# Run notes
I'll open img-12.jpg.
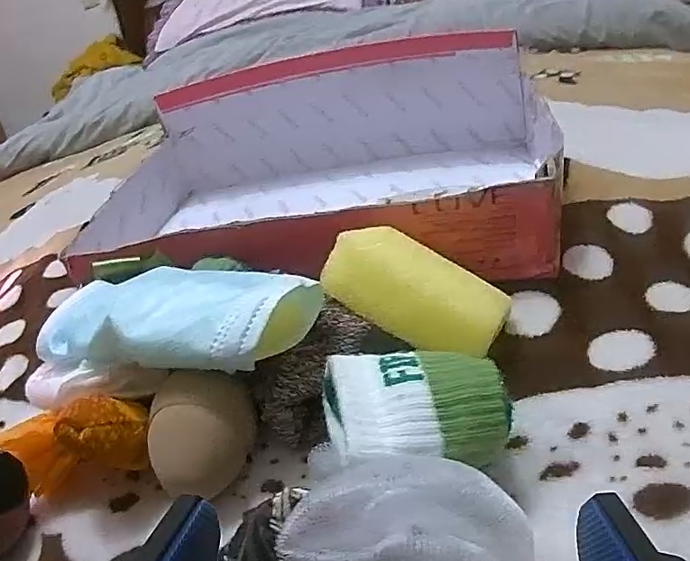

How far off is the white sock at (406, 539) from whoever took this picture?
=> ~11.1 cm
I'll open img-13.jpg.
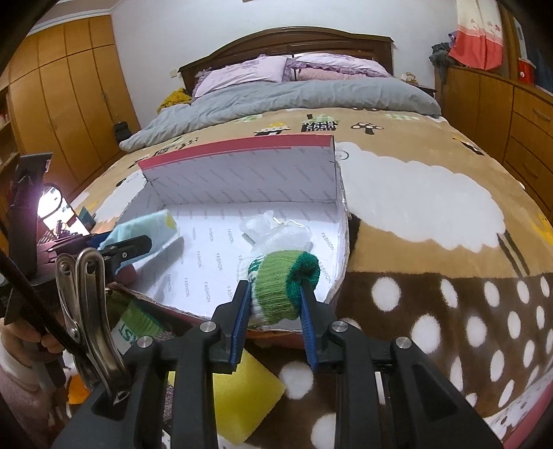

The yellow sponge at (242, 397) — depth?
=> ~9.9 cm
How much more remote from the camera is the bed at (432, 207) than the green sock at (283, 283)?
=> ~11.8 cm
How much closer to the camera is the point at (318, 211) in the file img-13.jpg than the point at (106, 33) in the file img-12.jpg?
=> 202.9 cm
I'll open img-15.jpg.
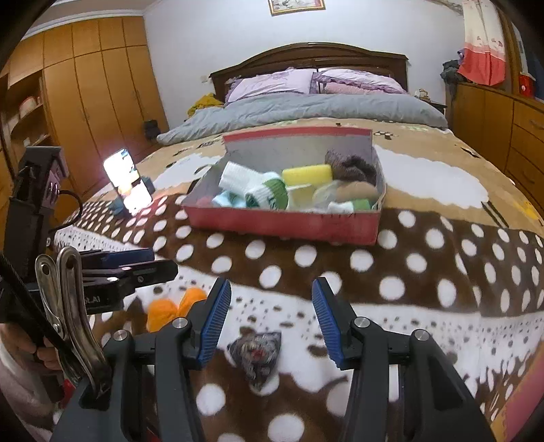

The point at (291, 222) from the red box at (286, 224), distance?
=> ~0.8 cm
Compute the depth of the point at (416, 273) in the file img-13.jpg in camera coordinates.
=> ~16.1 cm
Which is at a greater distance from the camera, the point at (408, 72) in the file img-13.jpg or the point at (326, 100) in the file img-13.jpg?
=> the point at (408, 72) in the file img-13.jpg
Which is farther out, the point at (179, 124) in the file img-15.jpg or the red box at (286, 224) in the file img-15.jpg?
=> the point at (179, 124) in the file img-15.jpg
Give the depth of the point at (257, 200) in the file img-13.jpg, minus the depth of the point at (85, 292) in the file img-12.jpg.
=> 4.3 cm
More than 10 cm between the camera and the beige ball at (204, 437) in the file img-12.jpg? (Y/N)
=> Y
